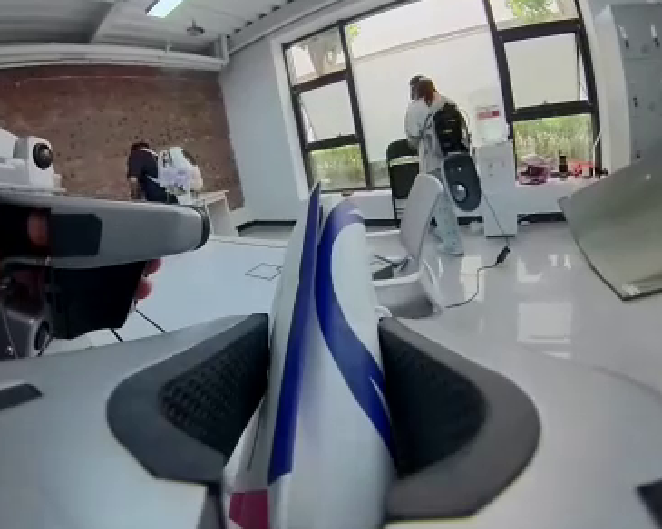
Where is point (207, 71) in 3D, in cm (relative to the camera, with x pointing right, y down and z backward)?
(-185.6, -272.9, -311.3)

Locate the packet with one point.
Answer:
(329, 368)

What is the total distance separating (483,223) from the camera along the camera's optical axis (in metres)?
2.343

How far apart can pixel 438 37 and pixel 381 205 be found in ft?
6.687

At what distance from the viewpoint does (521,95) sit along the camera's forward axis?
208.1 centimetres

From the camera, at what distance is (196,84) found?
9.960ft

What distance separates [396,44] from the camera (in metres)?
2.378

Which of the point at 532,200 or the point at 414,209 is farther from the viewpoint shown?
the point at 532,200

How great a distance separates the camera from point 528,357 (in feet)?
3.800

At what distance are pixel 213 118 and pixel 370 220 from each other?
2.715m

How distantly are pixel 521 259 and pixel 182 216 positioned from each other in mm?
2335

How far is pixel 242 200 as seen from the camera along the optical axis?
13.415 ft

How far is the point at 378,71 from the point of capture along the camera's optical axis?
262.5 centimetres

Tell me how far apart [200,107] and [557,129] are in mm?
4466

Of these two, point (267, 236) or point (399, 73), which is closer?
point (399, 73)

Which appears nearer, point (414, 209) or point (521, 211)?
point (414, 209)

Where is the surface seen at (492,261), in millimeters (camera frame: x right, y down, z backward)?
(1246, 29, -1986)

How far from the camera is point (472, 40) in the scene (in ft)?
6.622
